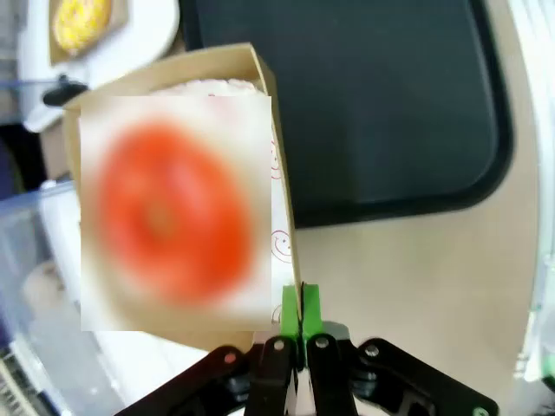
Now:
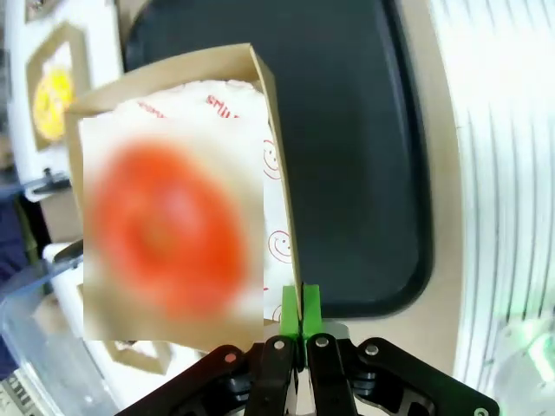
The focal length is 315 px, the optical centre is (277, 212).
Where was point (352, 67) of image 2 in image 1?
out of view
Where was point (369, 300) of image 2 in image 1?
[449, 192]
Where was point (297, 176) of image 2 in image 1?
[368, 52]
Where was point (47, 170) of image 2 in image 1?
[62, 76]
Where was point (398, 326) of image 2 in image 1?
[478, 225]
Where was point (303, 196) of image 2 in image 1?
[375, 72]
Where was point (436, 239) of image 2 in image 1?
[510, 119]
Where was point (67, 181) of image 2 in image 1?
[84, 88]
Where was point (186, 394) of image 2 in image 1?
on the gripper
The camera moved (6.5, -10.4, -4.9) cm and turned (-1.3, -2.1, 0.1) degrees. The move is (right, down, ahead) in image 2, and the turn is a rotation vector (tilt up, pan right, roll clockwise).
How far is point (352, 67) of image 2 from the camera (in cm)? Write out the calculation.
In image 1: out of view, so can't triangulate
Depth ≈ 22.8 cm
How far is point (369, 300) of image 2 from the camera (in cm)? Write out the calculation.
In image 1: (449, 192)
Lens distortion: too large to triangulate
Depth ≈ 27.7 cm
